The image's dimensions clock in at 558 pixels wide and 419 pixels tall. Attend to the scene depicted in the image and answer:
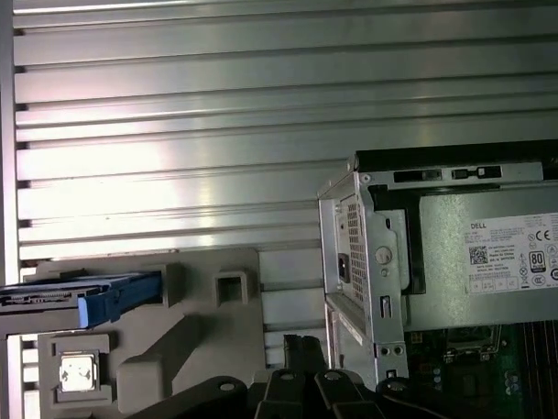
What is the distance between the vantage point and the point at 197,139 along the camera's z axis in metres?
0.366

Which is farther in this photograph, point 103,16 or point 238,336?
point 103,16

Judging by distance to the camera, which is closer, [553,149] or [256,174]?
[553,149]

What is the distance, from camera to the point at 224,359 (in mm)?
346

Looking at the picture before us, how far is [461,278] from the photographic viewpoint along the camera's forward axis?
20.4cm

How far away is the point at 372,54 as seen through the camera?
374 millimetres

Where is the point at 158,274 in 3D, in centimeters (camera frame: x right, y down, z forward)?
(-10.5, 5.7, 31.4)

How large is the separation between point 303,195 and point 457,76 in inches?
8.01

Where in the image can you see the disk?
(50, 303)

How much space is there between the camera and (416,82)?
0.373 m

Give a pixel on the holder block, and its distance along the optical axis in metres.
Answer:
(206, 356), 0.346 metres

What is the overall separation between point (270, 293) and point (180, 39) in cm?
27.4

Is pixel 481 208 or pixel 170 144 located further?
pixel 170 144

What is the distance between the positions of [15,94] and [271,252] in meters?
0.306

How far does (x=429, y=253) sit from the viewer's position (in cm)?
20.4

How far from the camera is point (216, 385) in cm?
10.3

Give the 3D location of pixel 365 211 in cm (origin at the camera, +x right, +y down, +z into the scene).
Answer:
(4.5, 0.1, 19.1)

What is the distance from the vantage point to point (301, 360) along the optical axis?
0.441 feet

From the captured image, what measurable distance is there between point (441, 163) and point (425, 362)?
0.729 ft
